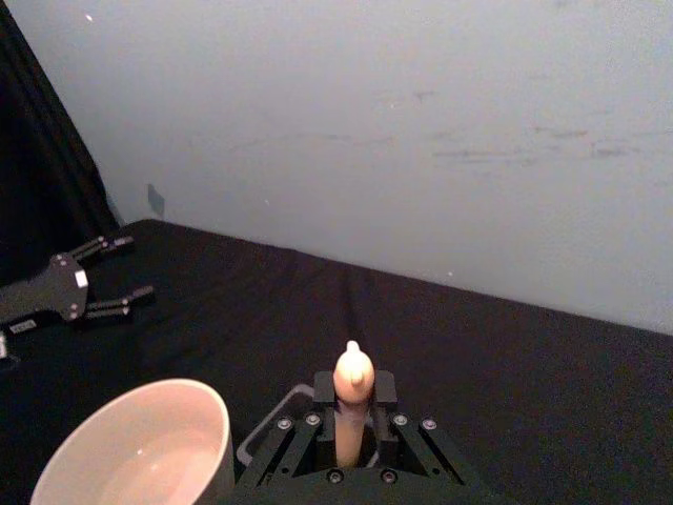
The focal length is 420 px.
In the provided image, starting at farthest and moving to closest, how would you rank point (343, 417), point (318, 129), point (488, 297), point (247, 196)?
point (247, 196), point (318, 129), point (488, 297), point (343, 417)

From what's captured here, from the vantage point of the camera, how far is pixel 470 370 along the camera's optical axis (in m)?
0.375

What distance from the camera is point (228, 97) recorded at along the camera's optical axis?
554 millimetres

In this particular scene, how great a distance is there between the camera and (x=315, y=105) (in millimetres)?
476

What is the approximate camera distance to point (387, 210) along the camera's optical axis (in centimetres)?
49.3

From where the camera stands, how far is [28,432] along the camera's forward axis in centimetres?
40.8

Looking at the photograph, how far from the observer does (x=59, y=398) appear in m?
0.445

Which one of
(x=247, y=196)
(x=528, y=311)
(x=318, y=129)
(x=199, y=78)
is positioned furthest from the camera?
(x=247, y=196)

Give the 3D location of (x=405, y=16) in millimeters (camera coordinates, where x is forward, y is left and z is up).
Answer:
(366, -63, 211)

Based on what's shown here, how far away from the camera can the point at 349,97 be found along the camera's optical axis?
44.4 centimetres

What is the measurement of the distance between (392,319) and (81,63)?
71.5 cm

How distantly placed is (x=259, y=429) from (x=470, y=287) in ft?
1.095

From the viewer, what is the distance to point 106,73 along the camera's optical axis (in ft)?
2.296

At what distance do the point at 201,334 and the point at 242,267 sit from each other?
0.460 feet

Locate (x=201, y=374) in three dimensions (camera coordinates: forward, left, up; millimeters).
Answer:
(438, 141, -128)

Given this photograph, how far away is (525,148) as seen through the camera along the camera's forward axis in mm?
364

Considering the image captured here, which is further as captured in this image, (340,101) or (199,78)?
(199,78)

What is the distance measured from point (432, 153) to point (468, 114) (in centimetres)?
5.4

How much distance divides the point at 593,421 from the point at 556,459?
0.046 metres

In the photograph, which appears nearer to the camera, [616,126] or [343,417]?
[343,417]

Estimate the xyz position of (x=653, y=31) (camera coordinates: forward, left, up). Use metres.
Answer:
(0.276, -0.214, 0.149)

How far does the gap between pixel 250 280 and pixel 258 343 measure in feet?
0.449

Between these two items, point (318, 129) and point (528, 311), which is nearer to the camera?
point (528, 311)
